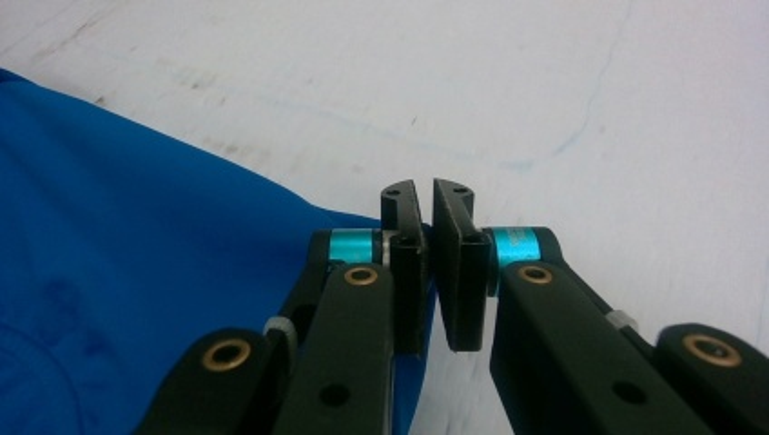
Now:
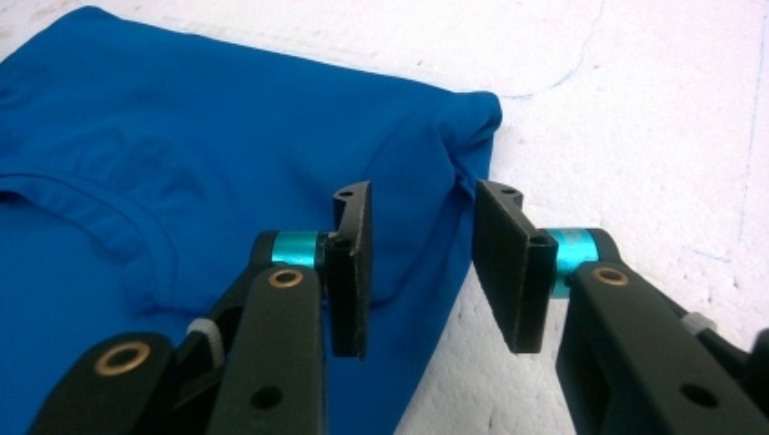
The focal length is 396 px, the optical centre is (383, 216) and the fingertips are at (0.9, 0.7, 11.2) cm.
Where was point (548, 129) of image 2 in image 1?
[548, 206]
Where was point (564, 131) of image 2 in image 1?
[565, 209]
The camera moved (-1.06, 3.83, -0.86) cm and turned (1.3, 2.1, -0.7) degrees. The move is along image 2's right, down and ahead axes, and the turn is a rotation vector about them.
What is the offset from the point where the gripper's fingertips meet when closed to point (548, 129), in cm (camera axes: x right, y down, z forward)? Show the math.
Same point in image 1: (548, 206)
Lens distortion: small
With the camera's turn undone = (548, 206) rotated by (-1.3, -2.1, 0.7) degrees = (531, 217)
Shift in y = 217 - 129 = 88 px
Pixels from centre = 217 - 216 = 1 px
Depth = (focal length * move down - pixels from centre * move ahead) / shift = (396 * 3.83 - 1 * (-0.86)) / 88 = (1516.68 - (-0.86)) / 88 = 1517.54 / 88 = 17.2 cm
Right of the camera = (x - centre x) * depth / focal length = (548 - 383) * 17.2 / 396 = 7.2 cm
Down from the camera = (y - centre y) * depth / focal length = (129 - 216) * 17.2 / 396 = -3.8 cm
From the fingertips = (right, down, depth) - fingertips = (7.2, -3.8, 17.2) - (0.9, 0.7, 11.2) = (6.3, -4.5, 6.0) cm
Between the fingers? no
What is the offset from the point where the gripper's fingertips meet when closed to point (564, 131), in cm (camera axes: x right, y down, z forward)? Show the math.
Same point in image 1: (565, 209)
Lens distortion: small
With the camera's turn undone = (565, 209) rotated by (-1.3, -2.1, 0.7) degrees = (548, 220)
Shift in y = 220 - 131 = 89 px
Pixels from centre = 220 - 216 = 4 px
Depth = (focal length * move down - pixels from centre * move ahead) / shift = (396 * 3.83 - 4 * (-0.86)) / 89 = (1516.68 - (-3.44)) / 89 = 1520.12 / 89 = 17.1 cm
Right of the camera = (x - centre x) * depth / focal length = (564 - 383) * 17.1 / 396 = 7.8 cm
Down from the camera = (y - centre y) * depth / focal length = (131 - 216) * 17.1 / 396 = -3.7 cm
From the fingertips = (right, down, depth) - fingertips = (7.8, -3.7, 17.1) - (0.9, 0.7, 11.2) = (6.9, -4.4, 5.9) cm
Between the fingers? no
